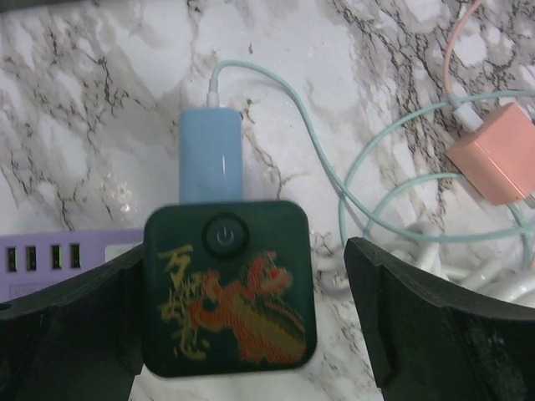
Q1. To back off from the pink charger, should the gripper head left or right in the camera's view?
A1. left

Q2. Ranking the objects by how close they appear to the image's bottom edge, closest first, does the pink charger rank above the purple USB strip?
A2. no

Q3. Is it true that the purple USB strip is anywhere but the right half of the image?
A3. yes

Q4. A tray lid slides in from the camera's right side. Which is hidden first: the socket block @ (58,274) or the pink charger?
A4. the pink charger

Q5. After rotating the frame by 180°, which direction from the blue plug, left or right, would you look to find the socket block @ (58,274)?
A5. right

